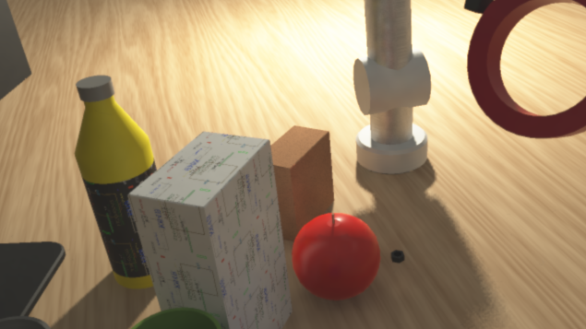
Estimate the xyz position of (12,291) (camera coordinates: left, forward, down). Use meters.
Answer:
(0.281, 0.612, 0.128)

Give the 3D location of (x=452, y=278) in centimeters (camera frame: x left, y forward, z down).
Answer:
(-15.8, 57.4, 11.3)

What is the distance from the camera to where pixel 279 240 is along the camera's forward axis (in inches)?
20.03

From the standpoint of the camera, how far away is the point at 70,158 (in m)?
0.88

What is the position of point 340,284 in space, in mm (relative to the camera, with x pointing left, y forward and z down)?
(-43, 526, 107)

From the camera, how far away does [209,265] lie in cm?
41.8

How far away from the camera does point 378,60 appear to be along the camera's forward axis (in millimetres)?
706

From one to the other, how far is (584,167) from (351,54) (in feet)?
1.79

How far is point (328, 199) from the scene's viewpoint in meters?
0.70

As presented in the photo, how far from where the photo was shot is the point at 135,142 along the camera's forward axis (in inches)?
21.68

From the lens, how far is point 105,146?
53.8 centimetres

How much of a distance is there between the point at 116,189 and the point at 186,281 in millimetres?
155

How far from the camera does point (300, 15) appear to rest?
142.6 cm

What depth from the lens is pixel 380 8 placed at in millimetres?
679
